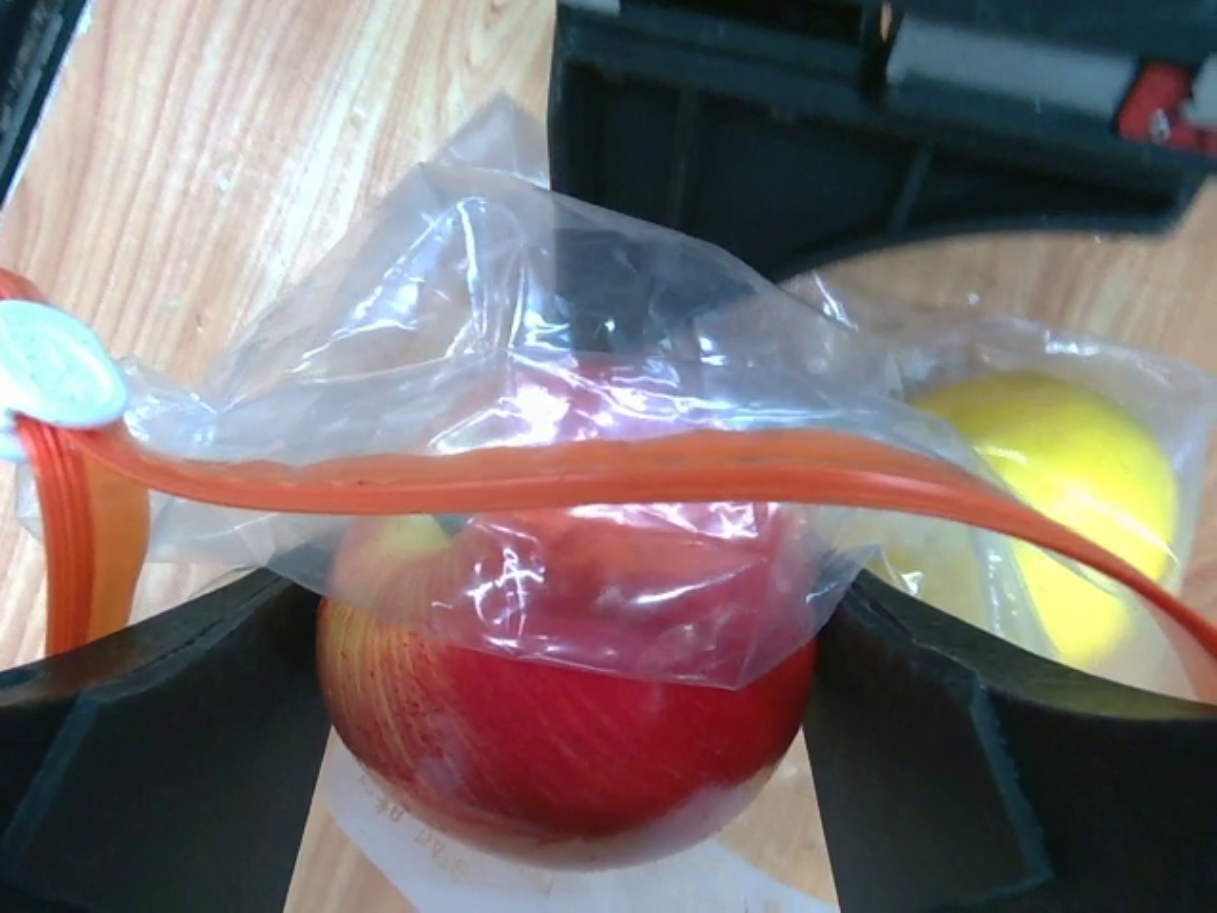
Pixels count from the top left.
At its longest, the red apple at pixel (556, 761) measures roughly 7 centimeters.
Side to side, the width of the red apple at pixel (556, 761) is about 5 centimeters.
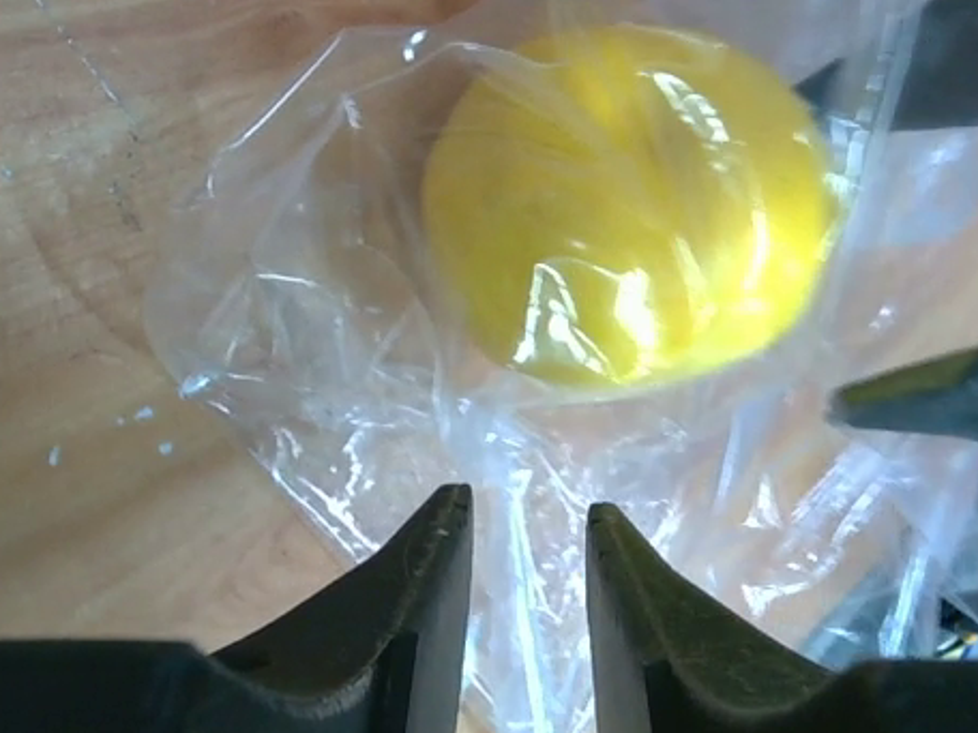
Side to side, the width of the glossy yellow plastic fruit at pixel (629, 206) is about 7 centimeters.
